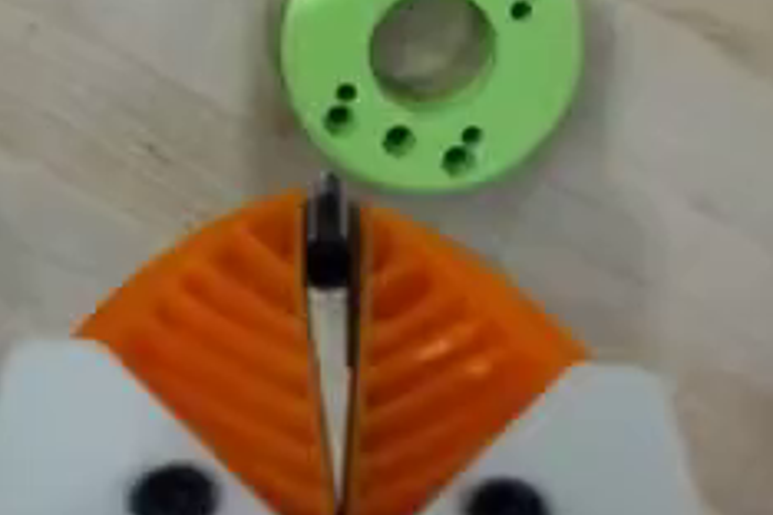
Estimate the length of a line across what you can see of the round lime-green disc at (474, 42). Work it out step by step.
Actual span ≈ 8.7 cm
Endpoints: (282, 42), (579, 42)
Span in pixels = 579 − 282 = 297 px
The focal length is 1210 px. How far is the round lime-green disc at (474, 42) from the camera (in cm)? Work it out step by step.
Distance = focal length × actual span ÷ span in pixels = 1210 × 8.7 ÷ 297 = 35.4 cm
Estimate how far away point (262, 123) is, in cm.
38.0
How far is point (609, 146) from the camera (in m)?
0.386
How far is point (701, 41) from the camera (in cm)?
37.6
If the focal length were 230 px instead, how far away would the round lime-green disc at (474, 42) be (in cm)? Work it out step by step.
Distance = focal length × actual span ÷ span in pixels = 230 × 8.7 ÷ 297 = 6.7 cm
